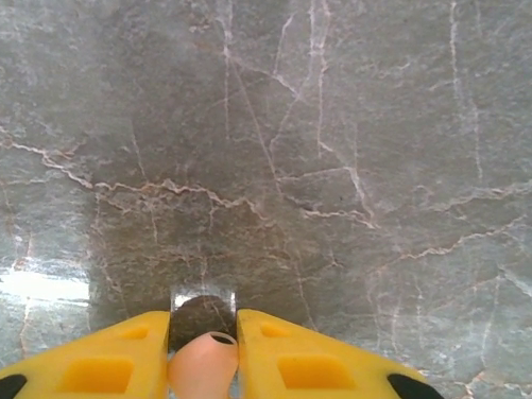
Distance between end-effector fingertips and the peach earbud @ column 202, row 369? I'd put it at 1.2 cm.
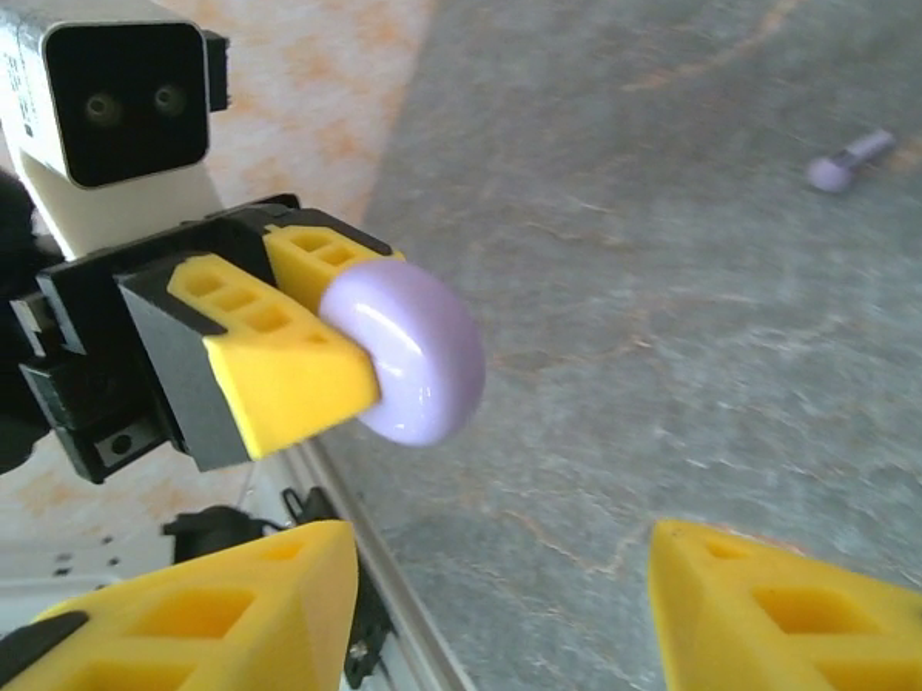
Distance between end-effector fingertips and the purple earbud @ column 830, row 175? I'd put it at 23.5 cm.
